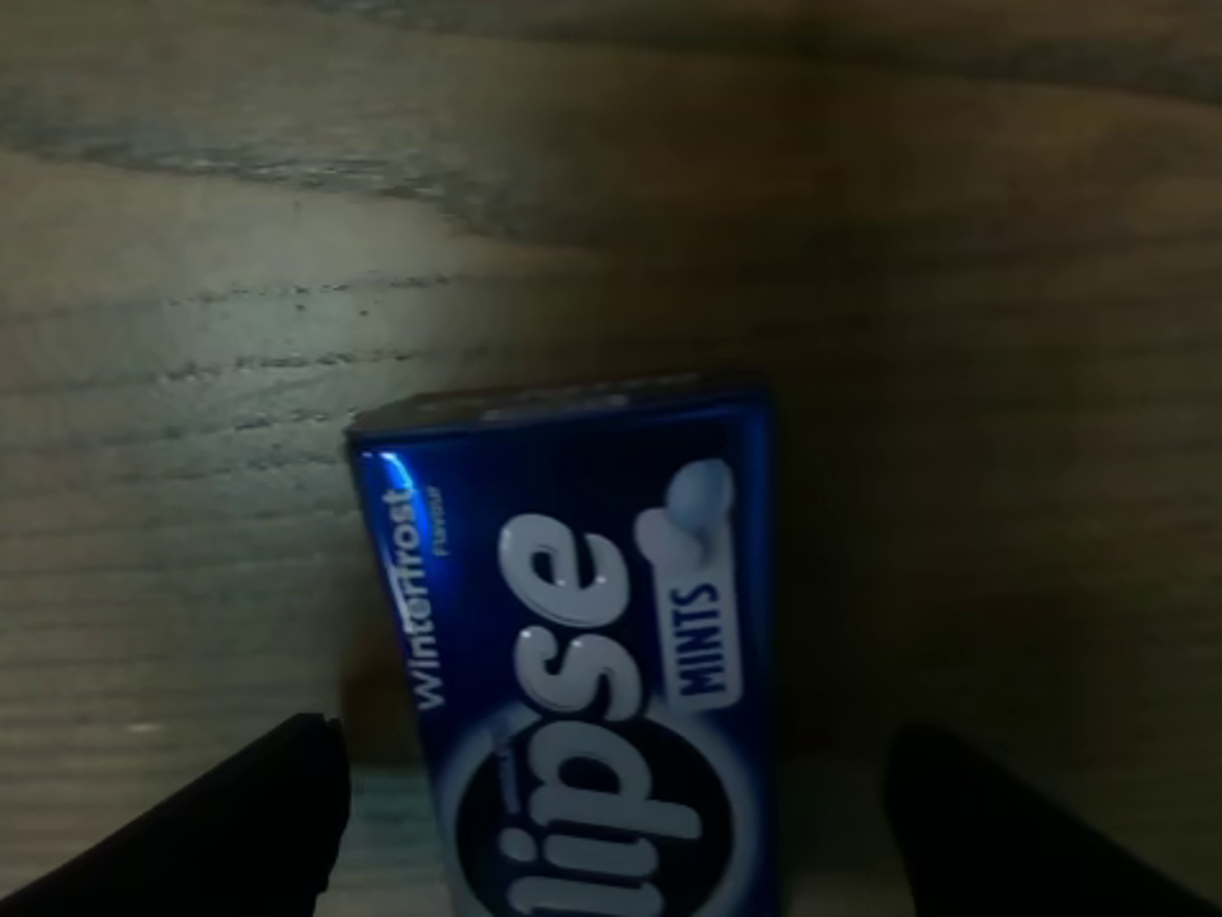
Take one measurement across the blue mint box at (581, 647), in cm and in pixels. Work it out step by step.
Physical size ~ 3.7 cm
Opposite edges: (404, 650), (768, 645)
Size in pixels = sqrt((768 - 404)**2 + (650 - 645)**2) = 364 px
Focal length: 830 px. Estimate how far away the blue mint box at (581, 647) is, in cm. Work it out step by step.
Depth = focal length * physical size / size in pixels = 830 * 3.7 / 364 = 8.4 cm
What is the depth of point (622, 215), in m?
0.093
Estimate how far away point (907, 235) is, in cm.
9.3
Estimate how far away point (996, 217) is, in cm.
9.2
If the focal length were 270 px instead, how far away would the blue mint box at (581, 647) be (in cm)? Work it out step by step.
Depth = focal length * physical size / size in pixels = 270 * 3.7 / 364 = 2.7 cm
